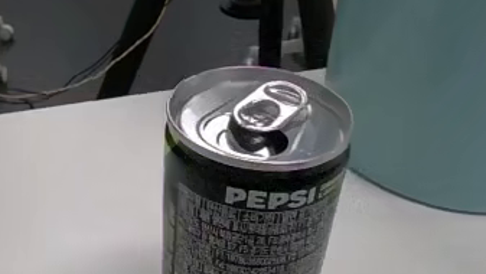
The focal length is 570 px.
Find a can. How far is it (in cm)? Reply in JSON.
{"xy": [251, 185], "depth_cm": 14.1}
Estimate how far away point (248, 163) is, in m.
0.14
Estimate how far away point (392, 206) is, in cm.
29.1
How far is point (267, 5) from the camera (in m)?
0.78
